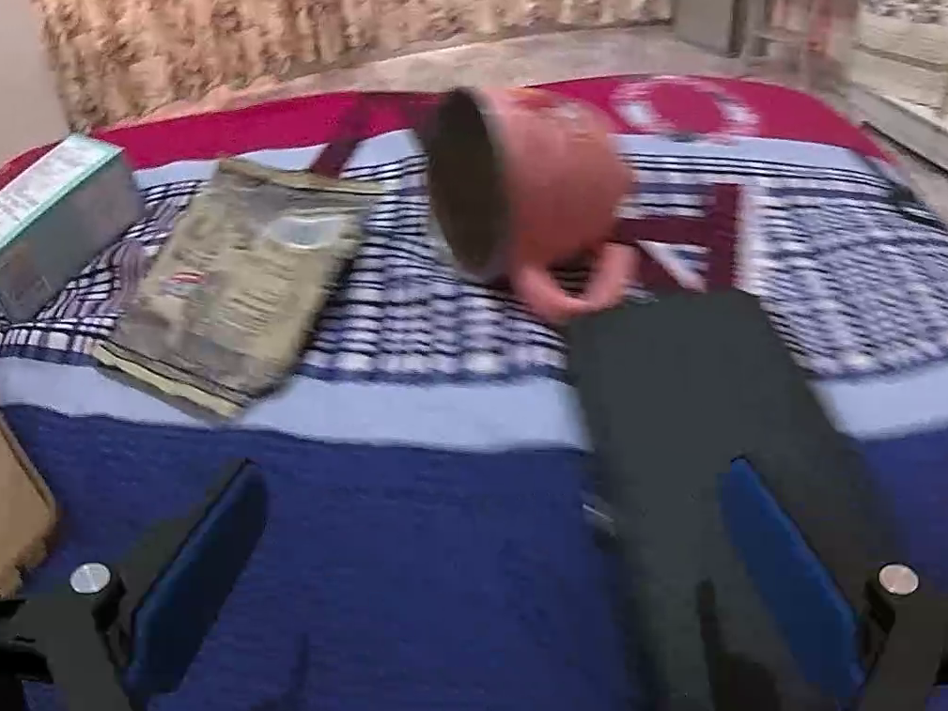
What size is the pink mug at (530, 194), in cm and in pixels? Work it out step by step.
Physical size ~ 8.6 cm
Endpoints: (529, 88), (533, 312)
Apparent size = sqrt((533 - 529)**2 + (312 - 88)**2) = 224 px
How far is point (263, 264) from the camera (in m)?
0.233
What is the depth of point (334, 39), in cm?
212.9
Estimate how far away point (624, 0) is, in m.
2.504
